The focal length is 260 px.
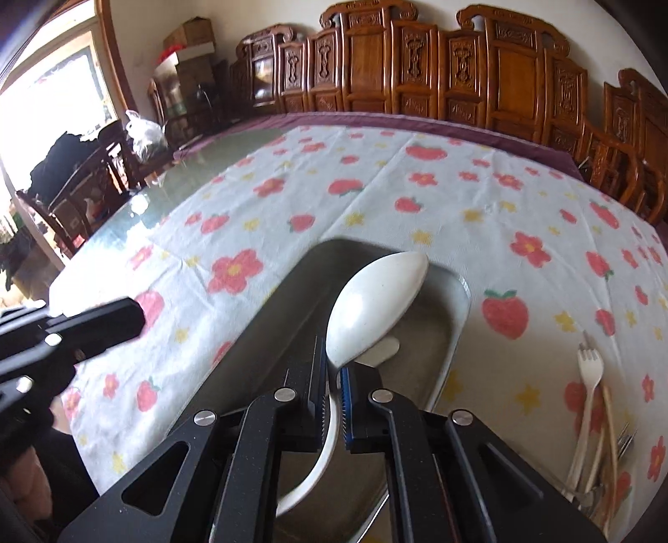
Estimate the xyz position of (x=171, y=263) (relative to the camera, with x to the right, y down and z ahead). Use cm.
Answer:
(-22.3, -2.5, 30.6)

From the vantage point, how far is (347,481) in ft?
0.43

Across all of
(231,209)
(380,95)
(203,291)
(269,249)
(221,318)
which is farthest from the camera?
(380,95)

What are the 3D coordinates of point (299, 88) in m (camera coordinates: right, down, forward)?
(-0.190, -1.099, 1.152)

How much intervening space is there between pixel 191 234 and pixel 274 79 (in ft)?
4.73

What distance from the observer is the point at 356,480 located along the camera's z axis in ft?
0.43

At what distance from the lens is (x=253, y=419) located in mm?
64

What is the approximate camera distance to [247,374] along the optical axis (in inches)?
6.61

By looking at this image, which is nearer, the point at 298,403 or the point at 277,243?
the point at 298,403

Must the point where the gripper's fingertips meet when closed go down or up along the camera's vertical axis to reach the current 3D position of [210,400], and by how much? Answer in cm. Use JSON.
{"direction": "down", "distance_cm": 4.0}

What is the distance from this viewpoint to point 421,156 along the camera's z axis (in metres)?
0.40

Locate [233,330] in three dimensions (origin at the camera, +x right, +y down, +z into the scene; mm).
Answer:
(-91, 45, 221)

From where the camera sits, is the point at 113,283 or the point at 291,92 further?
the point at 291,92

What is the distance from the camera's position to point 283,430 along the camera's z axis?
6.6cm

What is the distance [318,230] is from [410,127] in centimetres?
81.2

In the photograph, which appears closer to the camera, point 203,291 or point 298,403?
point 298,403

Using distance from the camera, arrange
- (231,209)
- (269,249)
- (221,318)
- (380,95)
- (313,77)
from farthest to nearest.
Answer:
(313,77) > (380,95) > (231,209) > (269,249) > (221,318)

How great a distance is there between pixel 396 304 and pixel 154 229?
475 millimetres

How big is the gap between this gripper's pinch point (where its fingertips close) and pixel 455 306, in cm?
9.4

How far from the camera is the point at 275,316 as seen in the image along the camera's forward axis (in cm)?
17.9

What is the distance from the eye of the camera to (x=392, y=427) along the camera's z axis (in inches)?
2.52

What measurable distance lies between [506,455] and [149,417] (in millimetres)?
261

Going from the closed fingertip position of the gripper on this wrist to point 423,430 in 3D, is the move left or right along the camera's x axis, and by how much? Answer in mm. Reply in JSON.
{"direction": "right", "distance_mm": 24}

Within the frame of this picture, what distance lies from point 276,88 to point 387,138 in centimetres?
124.0

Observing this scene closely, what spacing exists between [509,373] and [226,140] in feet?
2.97

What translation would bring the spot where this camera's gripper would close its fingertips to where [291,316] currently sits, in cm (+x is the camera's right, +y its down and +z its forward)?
(-3.3, -0.9, 7.0)

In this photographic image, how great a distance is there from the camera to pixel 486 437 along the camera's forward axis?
0.175 ft
